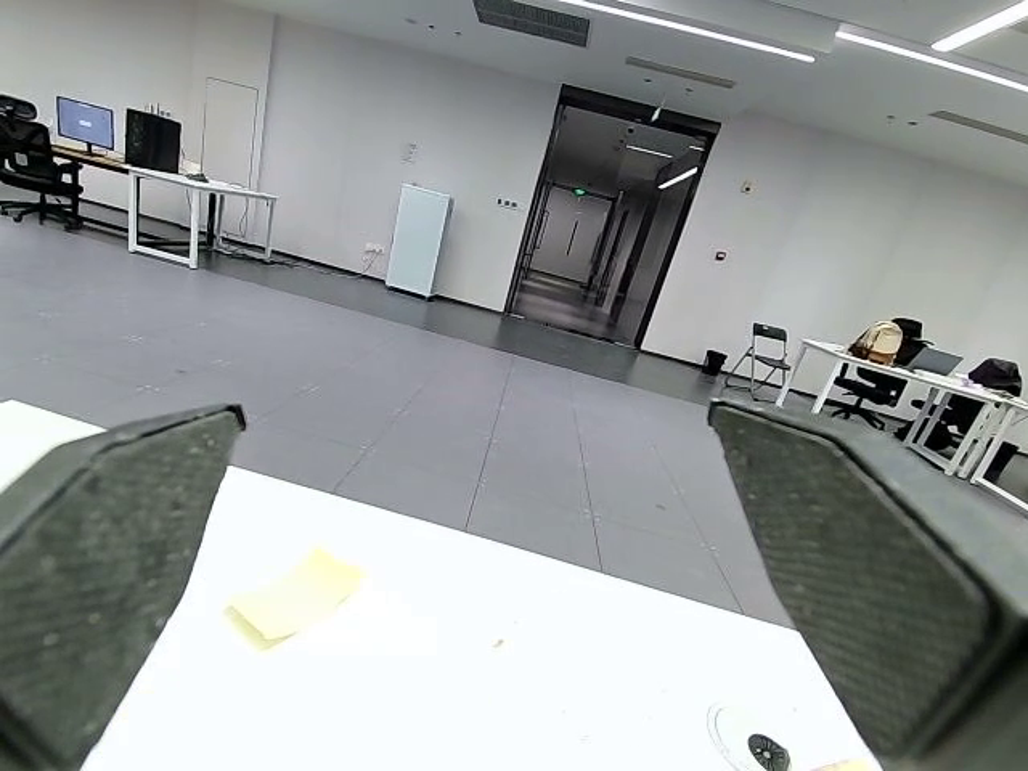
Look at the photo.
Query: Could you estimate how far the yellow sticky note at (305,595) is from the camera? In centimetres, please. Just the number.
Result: 37.3
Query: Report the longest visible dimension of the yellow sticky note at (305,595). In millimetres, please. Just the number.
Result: 85
